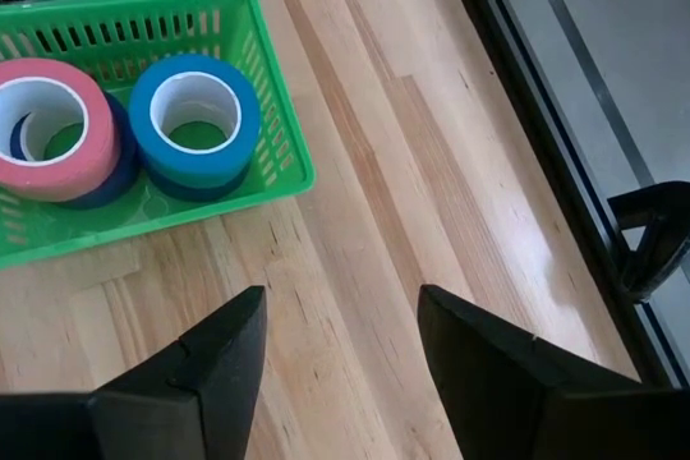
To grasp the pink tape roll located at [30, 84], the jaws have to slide left.
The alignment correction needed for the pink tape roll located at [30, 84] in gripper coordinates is 13.4 cm to the left and 5.3 cm up.
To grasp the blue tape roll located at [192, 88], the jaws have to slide left.
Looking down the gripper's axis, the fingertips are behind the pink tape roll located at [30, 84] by 9.6 cm.
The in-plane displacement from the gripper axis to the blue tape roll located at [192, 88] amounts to 6.8 cm to the left and 5.0 cm up.
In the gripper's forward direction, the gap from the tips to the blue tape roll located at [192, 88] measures 12.0 cm.
